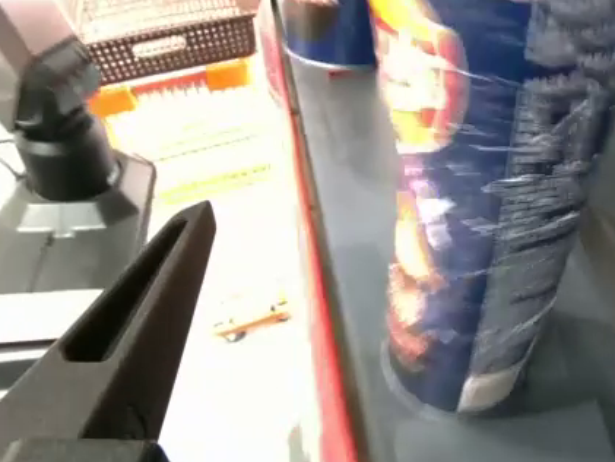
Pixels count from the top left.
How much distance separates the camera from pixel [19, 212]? I'd estimate 50.0cm.
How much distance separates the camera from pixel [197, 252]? I'd estimate 11.2cm.
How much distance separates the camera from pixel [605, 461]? I'd estimate 19.4cm.
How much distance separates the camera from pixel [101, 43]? I'd estimate 69.0cm.
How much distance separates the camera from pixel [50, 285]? I'd estimate 44.4cm.
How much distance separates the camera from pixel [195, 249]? I'd estimate 11.0cm.
